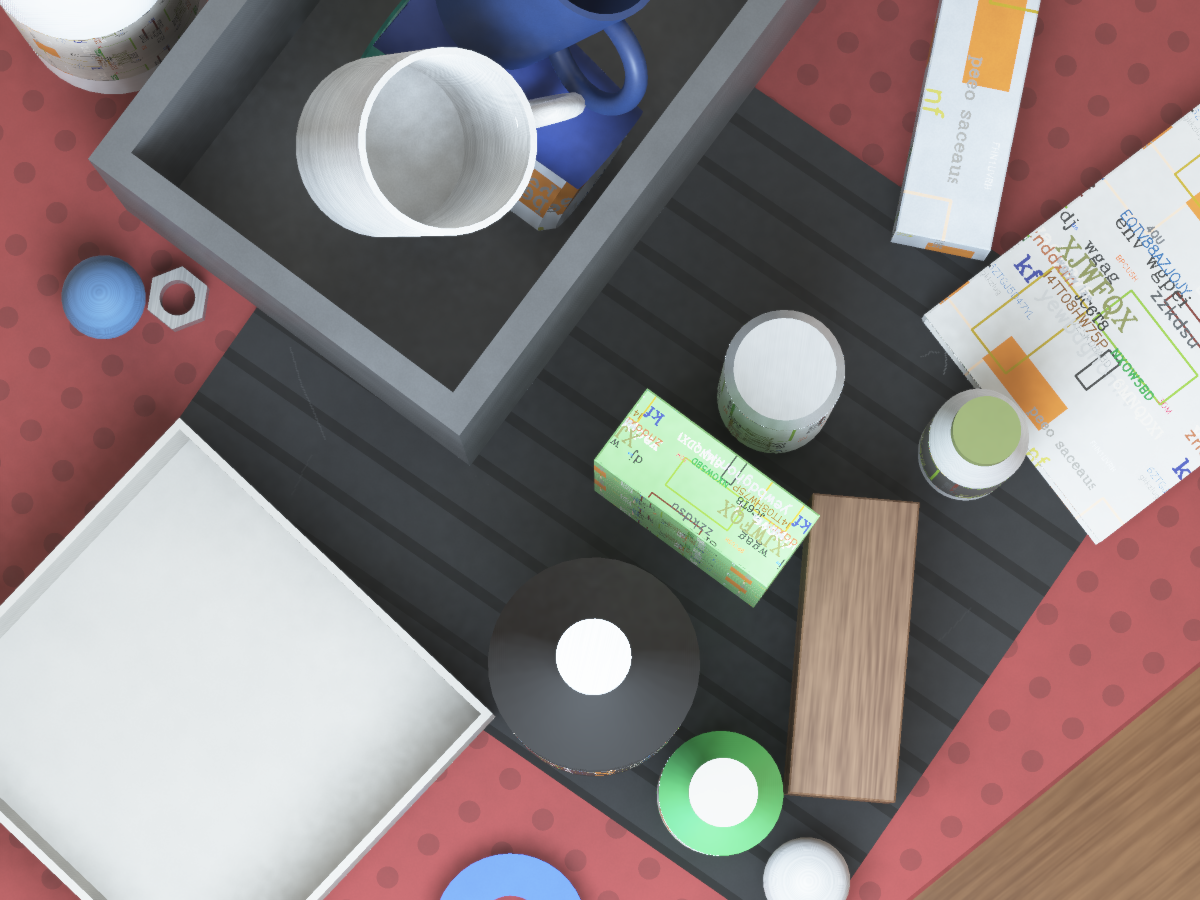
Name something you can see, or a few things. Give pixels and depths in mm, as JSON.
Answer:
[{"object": "ball", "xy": [103, 297], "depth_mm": 2199}, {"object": "can", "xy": [780, 381], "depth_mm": 2098}]

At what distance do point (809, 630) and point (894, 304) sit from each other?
0.573 ft

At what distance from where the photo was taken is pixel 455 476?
2230 mm

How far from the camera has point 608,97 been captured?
2.08 metres

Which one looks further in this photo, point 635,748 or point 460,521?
point 460,521

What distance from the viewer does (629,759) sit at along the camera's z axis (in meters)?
1.98

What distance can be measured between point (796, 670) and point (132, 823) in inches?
12.41

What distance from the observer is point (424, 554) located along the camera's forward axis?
2.23m

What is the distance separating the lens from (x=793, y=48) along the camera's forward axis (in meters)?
2.25

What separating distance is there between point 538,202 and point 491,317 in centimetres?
7.6

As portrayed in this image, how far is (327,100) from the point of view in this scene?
81.64 inches

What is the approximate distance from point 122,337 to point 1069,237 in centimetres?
44.2

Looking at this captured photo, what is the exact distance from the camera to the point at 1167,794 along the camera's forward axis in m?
3.12

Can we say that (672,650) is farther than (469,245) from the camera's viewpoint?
No

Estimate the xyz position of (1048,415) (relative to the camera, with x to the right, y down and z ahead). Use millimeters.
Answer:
(206, -16, 2210)

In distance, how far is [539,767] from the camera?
221.9 cm

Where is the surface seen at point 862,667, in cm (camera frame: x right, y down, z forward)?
(11.8, 9.7, 215.3)
